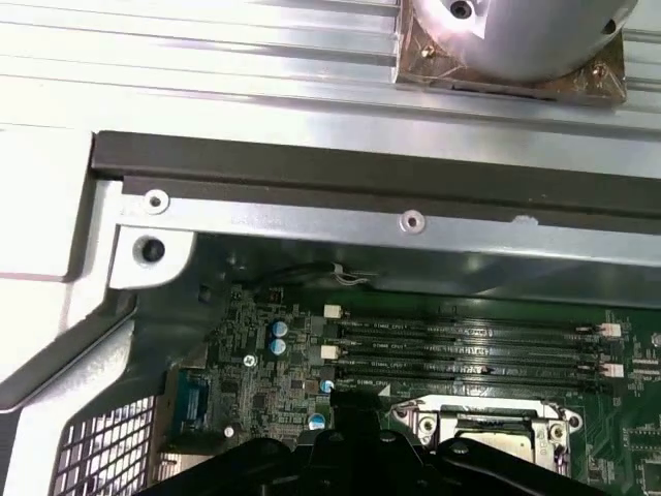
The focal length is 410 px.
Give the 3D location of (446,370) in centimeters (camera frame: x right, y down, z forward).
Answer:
(6.4, 6.4, 22.3)

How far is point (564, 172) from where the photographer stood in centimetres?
8.3

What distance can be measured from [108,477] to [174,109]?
20.6cm

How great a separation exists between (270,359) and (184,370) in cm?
4.4

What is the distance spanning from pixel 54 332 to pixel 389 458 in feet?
0.271

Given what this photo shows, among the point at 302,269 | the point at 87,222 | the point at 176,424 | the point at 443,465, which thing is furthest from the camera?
the point at 176,424

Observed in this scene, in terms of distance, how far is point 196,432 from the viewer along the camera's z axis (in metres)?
0.209

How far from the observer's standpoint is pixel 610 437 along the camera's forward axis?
0.221 metres

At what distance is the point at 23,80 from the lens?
255mm

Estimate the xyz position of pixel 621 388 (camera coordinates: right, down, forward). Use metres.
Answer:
(0.164, 0.075, 0.227)

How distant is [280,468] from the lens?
10.1 cm

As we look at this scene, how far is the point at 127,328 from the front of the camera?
88mm

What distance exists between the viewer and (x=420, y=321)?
8.95 inches

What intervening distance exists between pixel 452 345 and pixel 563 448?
77mm

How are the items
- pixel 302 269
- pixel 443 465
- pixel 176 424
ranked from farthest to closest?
pixel 176 424 → pixel 302 269 → pixel 443 465

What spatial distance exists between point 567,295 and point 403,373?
9.5 cm

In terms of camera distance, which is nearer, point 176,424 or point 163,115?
point 176,424

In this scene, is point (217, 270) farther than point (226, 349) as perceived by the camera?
No

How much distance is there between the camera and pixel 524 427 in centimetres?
21.5

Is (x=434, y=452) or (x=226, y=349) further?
(x=226, y=349)

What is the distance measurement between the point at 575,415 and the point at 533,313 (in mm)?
59

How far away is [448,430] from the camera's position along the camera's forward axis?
0.694 feet

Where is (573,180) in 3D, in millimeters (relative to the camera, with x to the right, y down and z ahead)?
(50, -15, 83)
